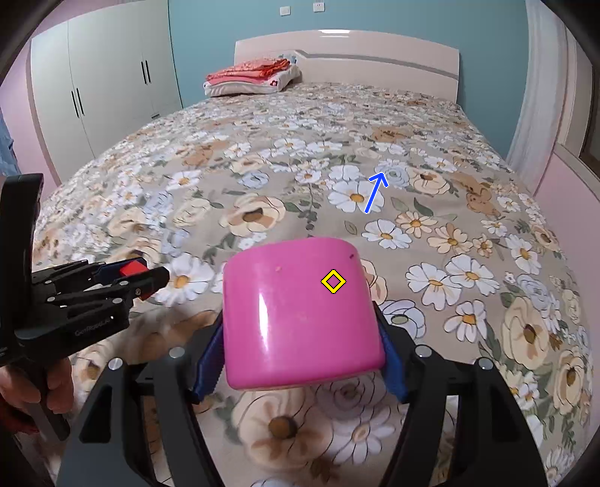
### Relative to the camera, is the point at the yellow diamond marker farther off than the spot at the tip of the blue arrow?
No

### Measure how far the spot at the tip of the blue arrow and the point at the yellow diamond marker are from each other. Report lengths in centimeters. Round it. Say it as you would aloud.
Twenty-nine centimetres

